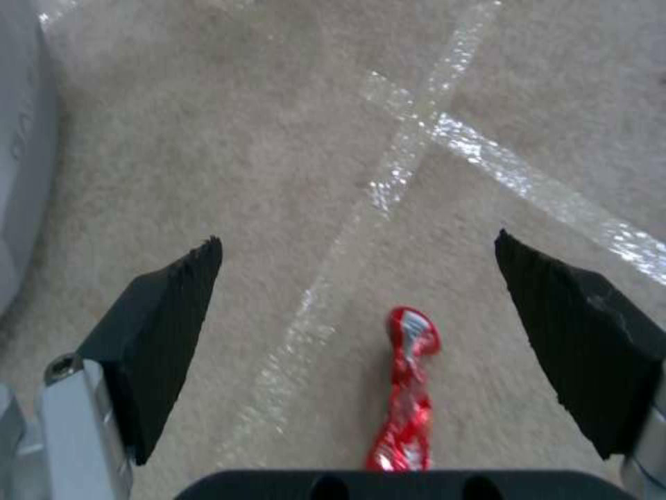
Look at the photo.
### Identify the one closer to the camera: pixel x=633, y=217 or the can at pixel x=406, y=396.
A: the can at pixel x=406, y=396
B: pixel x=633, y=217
A: the can at pixel x=406, y=396

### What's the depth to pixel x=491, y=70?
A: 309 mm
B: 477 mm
B: 477 mm

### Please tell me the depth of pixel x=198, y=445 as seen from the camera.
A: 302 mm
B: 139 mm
A: 302 mm

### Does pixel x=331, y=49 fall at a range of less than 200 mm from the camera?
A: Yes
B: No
B: No

